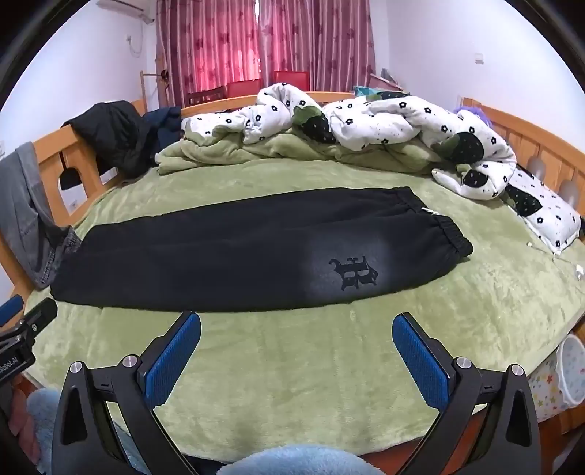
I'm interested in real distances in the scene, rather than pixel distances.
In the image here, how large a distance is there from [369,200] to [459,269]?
0.27m

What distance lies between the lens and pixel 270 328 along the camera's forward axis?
285 millimetres

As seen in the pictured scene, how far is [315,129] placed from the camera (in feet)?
2.40

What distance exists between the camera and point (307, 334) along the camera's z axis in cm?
27.7

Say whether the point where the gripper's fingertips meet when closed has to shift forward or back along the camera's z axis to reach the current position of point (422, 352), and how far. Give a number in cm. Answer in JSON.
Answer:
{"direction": "back", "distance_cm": 5.4}

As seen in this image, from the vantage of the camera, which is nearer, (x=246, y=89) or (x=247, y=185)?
(x=247, y=185)

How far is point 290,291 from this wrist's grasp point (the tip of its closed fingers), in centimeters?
18.9

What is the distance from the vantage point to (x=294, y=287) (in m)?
0.32

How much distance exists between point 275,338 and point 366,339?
0.388ft

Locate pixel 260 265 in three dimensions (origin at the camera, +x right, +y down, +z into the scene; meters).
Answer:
(-0.055, 0.024, 0.343)

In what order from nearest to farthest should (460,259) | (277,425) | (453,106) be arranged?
(277,425) < (460,259) < (453,106)

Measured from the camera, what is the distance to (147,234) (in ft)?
1.51

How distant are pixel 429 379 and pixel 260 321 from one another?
253 millimetres

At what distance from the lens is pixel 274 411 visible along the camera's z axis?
200 mm

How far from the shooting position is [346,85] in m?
1.96

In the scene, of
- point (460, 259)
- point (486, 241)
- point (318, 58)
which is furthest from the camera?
point (318, 58)

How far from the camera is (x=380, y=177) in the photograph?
0.68 meters

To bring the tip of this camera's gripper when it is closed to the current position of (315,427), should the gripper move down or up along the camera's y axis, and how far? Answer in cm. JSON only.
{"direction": "down", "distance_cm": 15.3}

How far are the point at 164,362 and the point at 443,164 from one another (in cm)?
89.9

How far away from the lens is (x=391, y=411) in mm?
189

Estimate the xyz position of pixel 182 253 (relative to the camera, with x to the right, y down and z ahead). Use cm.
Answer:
(-20.3, 0.7, 36.5)

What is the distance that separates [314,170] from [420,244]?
46.9 centimetres

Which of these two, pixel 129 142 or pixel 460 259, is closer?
pixel 460 259

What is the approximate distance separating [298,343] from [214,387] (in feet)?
0.39

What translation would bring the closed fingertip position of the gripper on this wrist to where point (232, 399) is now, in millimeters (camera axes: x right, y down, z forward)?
(-74, 134, 79)

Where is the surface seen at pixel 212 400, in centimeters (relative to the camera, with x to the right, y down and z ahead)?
(-9.7, 17.4, 20.5)

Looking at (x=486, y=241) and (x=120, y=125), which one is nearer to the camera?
(x=486, y=241)
